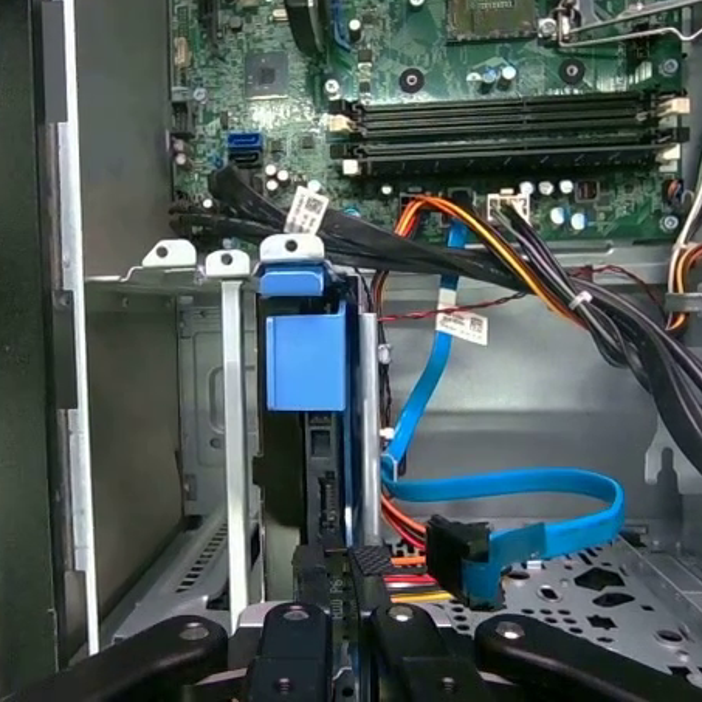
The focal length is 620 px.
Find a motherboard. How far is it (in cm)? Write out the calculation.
Pixel: (372, 82)
Endpoints: (172, 99), (685, 99)
Span in pixels = 685 − 172 = 513 px
True span ≈ 23.7 cm
Distance from the camera = focal length × true span / span in pixels = 620 × 23.7 / 513 = 28.6 cm
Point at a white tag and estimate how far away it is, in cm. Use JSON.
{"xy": [307, 213], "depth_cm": 23.5}
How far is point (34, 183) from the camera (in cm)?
15.7
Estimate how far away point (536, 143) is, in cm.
27.9
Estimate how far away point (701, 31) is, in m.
0.275
